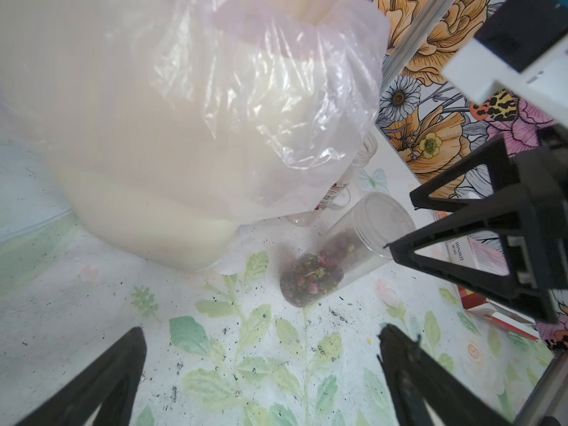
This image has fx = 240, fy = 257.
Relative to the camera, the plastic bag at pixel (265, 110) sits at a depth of 0.099 meters.
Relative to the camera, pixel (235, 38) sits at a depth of 0.086 meters.
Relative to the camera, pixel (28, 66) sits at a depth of 0.090 meters.
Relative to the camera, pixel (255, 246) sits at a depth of 0.351 meters.
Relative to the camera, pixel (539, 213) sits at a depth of 0.122 meters.
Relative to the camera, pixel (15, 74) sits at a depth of 0.093 meters.
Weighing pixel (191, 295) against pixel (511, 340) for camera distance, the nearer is pixel (191, 295).
